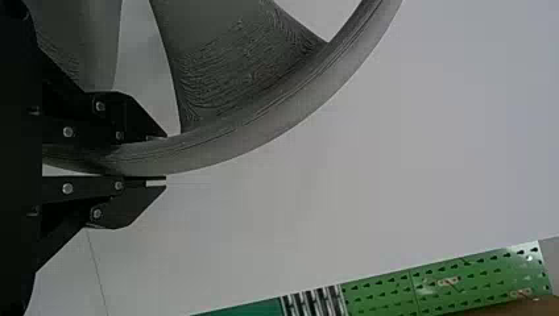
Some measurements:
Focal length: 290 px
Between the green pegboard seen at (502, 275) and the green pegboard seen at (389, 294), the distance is seventeen inches.
